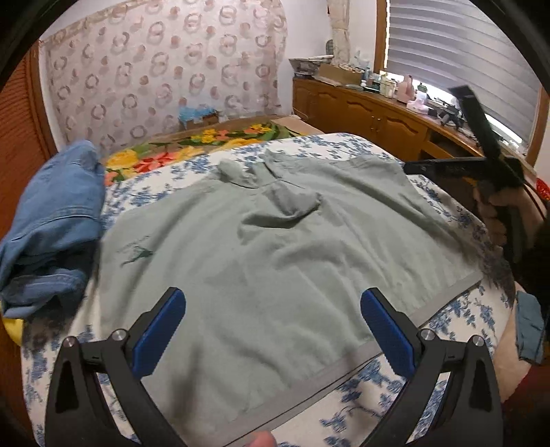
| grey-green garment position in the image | (275, 254) |
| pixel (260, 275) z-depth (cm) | 17.7 |
